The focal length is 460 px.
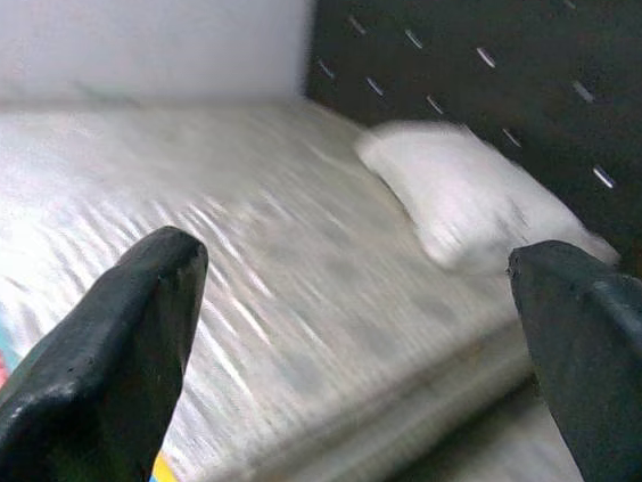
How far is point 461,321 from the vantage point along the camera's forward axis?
30.79 inches

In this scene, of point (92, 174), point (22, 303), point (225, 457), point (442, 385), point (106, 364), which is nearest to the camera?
point (106, 364)

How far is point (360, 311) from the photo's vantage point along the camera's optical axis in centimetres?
75.4

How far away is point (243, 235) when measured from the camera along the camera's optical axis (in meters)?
0.884

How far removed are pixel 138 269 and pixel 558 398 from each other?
0.079 metres

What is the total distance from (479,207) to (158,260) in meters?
0.920

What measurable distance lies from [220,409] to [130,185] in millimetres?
598

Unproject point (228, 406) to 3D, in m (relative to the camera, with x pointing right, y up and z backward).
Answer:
(-0.110, -0.197, -0.562)

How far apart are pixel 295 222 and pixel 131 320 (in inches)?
35.13

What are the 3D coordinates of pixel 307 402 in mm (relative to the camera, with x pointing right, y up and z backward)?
(-16, -202, -590)

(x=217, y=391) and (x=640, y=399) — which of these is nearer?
(x=640, y=399)

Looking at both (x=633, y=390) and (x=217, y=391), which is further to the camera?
(x=217, y=391)

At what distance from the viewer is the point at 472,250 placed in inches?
36.69

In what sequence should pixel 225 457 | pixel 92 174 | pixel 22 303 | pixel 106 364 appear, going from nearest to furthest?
pixel 106 364 < pixel 225 457 < pixel 22 303 < pixel 92 174

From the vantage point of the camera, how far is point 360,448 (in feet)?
2.259

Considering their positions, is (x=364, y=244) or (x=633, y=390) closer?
(x=633, y=390)

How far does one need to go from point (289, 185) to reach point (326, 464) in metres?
0.642

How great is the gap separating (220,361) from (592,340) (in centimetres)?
58.8

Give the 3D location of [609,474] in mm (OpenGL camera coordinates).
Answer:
(45, -36, -73)

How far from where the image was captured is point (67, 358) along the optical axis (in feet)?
0.196

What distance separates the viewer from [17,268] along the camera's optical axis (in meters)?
0.709

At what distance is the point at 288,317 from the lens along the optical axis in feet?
2.334

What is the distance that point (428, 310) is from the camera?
2.575 feet
